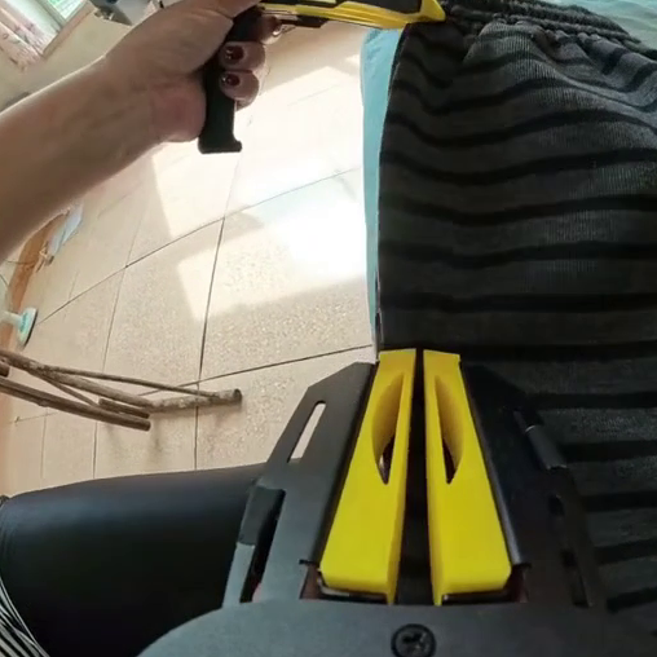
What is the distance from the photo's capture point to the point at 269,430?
102.0 cm

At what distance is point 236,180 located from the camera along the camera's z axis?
1.58 meters

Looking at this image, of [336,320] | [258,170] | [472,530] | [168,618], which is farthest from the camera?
[258,170]

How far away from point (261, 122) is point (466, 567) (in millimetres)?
2028

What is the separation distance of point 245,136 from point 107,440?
59.48 inches

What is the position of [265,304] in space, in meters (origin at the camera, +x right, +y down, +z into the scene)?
(-0.204, -0.077, 1.191)

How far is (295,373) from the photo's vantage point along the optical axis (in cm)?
104.5

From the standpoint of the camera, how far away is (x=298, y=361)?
3.460ft

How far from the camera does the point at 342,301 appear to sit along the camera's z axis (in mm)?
1058

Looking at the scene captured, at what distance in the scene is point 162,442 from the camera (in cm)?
120.9

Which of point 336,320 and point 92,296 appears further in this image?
point 92,296

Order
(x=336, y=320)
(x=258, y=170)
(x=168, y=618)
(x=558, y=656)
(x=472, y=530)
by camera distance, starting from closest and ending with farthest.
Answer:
1. (x=558, y=656)
2. (x=472, y=530)
3. (x=168, y=618)
4. (x=336, y=320)
5. (x=258, y=170)

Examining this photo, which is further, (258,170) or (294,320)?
(258,170)

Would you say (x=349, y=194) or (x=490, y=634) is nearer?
(x=490, y=634)

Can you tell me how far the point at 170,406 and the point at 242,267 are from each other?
0.54 m

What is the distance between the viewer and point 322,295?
1.10 metres

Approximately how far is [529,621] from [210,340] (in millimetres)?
1293

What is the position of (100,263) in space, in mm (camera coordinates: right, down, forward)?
(-1358, -396, 1986)

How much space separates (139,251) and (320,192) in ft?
3.46

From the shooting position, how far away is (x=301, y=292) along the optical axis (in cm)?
113.9

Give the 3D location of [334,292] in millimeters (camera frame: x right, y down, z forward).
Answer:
(15, -104, 1082)

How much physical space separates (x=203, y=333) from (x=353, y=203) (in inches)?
26.52

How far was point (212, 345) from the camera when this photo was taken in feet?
4.07
